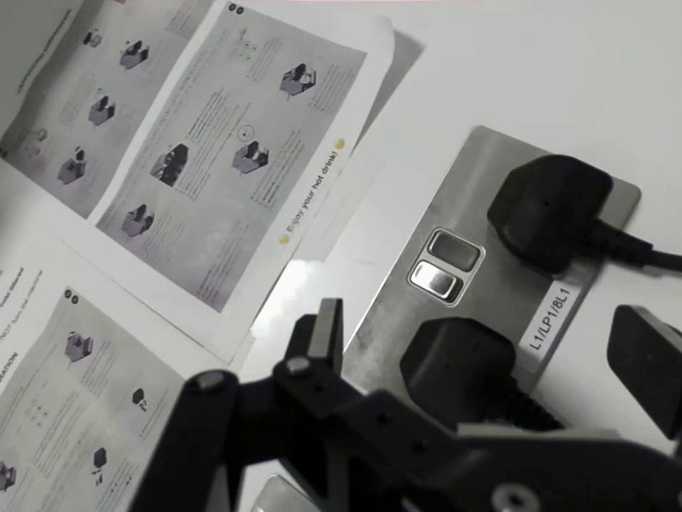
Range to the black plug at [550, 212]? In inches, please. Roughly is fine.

Approx. 8in

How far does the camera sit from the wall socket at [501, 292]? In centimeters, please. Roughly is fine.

Approx. 23cm

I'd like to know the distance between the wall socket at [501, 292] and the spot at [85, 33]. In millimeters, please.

Approx. 355mm

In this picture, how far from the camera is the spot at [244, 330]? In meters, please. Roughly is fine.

Approx. 0.28m

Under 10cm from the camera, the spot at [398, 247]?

No

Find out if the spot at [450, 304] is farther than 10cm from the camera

Yes

